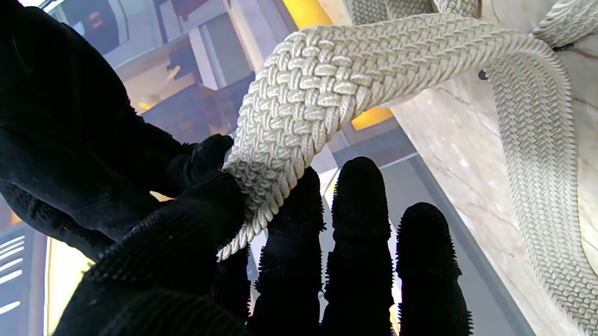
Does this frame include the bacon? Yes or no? No.
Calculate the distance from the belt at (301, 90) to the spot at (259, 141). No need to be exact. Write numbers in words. Two centimetres.
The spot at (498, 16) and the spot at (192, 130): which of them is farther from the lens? The spot at (192, 130).
